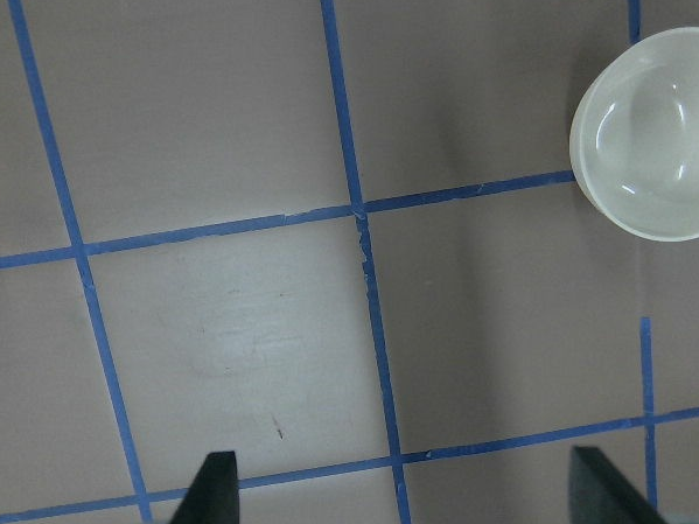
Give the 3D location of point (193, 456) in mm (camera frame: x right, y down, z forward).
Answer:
(-145, 181, 503)

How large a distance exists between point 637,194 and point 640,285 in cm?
8.2

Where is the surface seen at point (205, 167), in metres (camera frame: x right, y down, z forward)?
(-0.119, -0.078, 0.451)

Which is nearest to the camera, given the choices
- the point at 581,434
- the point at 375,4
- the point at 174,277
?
the point at 375,4

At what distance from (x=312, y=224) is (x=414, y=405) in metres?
0.192

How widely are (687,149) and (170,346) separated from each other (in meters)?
0.473

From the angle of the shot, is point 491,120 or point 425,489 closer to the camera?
point 491,120

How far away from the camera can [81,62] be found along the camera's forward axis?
43.3 centimetres

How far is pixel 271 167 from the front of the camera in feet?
1.483

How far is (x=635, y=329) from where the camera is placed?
0.488m

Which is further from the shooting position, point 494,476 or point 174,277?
point 494,476

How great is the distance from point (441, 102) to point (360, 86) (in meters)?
0.068

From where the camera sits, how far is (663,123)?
451 mm

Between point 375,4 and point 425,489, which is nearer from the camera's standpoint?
point 375,4

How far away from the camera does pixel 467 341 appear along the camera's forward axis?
486 mm

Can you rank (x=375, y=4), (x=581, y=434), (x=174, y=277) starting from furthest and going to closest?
(x=581, y=434) → (x=174, y=277) → (x=375, y=4)

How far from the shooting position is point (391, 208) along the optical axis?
46.1cm

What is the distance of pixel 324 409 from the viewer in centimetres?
49.6

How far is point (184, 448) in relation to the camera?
0.501 m

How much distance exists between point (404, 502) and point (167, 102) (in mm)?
419

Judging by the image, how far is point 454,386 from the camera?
0.495 m

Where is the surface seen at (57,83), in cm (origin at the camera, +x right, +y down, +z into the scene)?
(-23.3, -14.3, 43.6)

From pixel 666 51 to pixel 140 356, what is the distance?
492 mm
